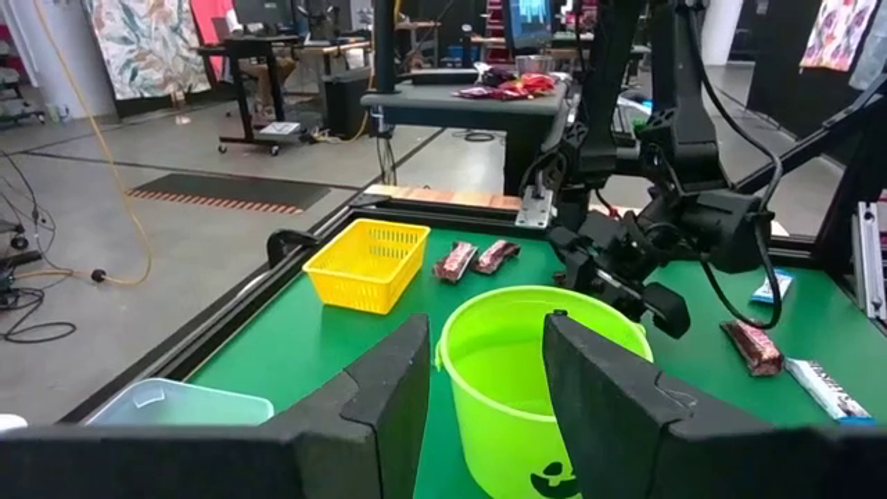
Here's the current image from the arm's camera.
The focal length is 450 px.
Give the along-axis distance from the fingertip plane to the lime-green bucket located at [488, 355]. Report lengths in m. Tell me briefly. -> About 0.238 m along the axis.
